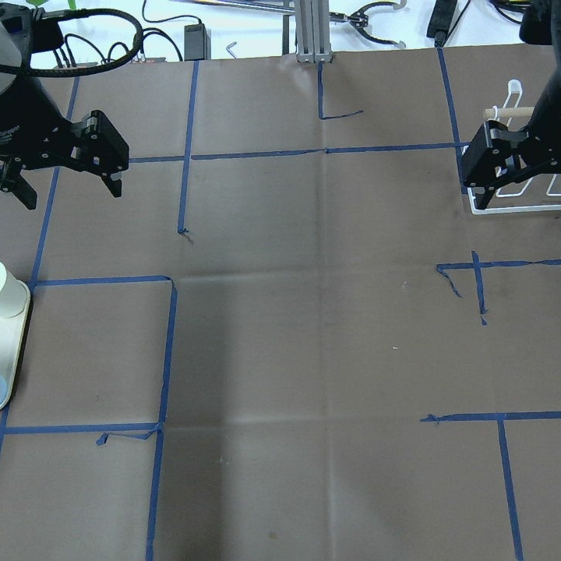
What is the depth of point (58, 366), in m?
0.84
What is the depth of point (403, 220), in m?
0.91
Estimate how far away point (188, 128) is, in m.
1.03
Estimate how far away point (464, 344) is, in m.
0.82
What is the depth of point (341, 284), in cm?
87.4
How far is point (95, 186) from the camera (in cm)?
98.4
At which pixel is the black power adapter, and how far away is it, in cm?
(197, 37), 121.6 cm
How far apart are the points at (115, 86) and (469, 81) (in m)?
0.69
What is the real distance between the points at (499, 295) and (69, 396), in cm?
67.9
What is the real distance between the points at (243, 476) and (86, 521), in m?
0.22
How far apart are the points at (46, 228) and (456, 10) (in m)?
0.98
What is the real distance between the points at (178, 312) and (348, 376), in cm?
29.0
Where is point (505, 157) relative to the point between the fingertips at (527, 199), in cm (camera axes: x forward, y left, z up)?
-5.6, 4.1, 2.9
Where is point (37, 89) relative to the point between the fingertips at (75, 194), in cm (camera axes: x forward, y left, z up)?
-13.5, -2.8, 6.5
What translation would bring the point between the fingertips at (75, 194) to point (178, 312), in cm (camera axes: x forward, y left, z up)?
28.6, -4.0, -14.3
